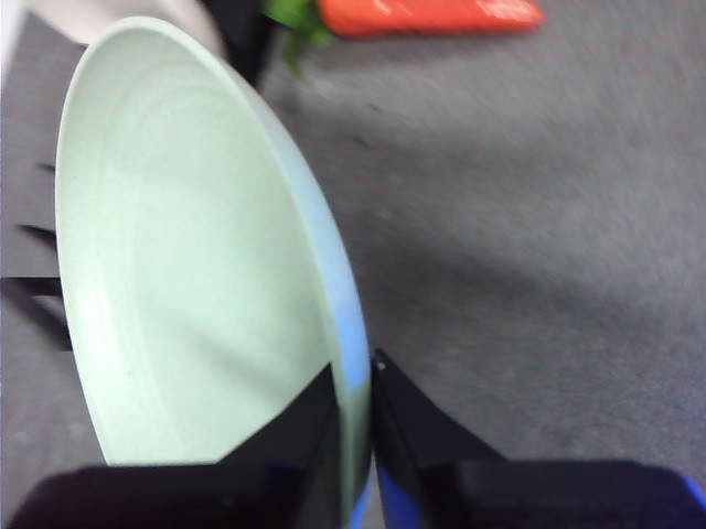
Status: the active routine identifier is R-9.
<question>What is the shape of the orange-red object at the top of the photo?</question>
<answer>The object has an elongated shape.</answer>
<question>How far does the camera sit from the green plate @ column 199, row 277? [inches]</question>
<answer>7.7 inches.</answer>
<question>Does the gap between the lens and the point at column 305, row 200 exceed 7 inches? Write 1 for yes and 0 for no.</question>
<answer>0</answer>
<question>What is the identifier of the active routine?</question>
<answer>The active routine identifier is R-9.</answer>
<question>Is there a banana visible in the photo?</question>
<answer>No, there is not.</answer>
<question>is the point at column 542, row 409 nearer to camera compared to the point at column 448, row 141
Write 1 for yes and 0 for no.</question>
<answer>1</answer>
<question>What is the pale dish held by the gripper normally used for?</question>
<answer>Holding or serving food.</answer>
